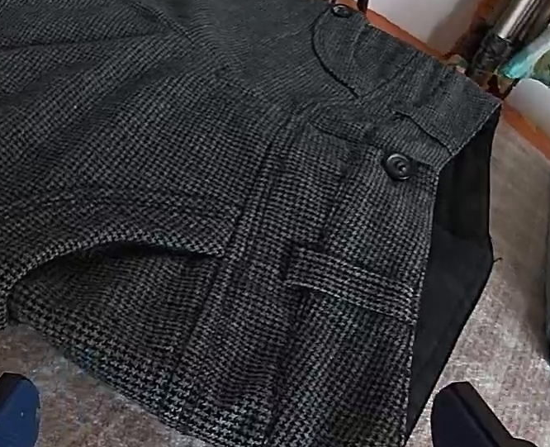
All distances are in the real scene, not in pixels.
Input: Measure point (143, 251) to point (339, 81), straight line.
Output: 230 millimeters
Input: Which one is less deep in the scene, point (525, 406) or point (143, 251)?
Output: Point (143, 251)
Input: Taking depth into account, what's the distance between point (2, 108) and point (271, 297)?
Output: 147 millimeters
